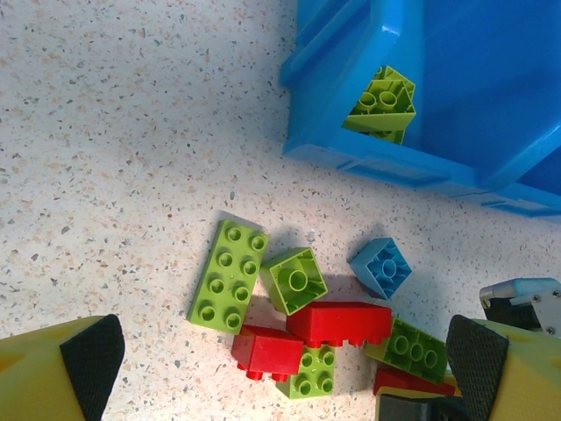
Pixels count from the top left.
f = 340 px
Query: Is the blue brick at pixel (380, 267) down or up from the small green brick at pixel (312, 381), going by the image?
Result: up
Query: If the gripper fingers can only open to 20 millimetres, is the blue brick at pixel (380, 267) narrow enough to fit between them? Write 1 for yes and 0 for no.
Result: 0
